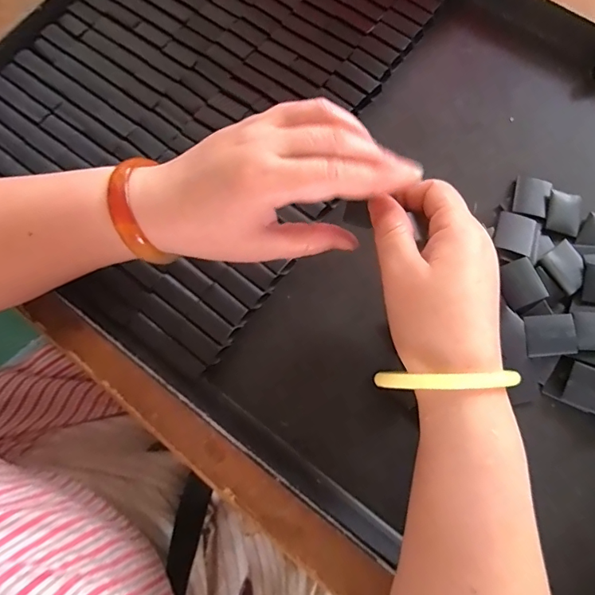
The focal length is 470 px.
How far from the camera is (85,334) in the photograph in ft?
1.25

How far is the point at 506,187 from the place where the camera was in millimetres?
319

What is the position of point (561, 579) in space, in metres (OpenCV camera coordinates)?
(0.158, 0.167, 0.267)

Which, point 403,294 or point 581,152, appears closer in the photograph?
point 403,294

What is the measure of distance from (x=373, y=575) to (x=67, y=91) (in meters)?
0.42

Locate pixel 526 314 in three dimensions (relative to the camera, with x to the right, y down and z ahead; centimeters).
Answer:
(15.2, 1.1, 28.9)

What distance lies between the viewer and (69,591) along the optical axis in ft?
0.77

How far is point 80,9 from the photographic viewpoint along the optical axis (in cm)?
40.8

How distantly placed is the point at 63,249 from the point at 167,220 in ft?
0.23

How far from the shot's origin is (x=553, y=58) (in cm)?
33.1

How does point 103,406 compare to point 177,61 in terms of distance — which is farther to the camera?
point 103,406

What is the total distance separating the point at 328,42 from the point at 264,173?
0.20m

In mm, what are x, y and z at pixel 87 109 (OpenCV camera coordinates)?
(-158, -148, 385)

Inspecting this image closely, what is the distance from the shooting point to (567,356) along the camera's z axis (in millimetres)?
278

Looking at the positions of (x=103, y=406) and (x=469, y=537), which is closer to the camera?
(x=469, y=537)

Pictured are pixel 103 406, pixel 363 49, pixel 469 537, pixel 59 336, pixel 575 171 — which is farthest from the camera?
pixel 103 406

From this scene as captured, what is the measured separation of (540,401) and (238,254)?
0.21m

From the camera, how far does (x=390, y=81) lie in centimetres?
35.3

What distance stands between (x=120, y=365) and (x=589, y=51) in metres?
0.43

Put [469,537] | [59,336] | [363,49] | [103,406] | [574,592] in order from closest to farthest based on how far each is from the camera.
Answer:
[469,537], [574,592], [363,49], [59,336], [103,406]

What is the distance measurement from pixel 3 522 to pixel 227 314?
151 mm

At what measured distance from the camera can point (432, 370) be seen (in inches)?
8.11

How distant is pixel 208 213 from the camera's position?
0.821 ft
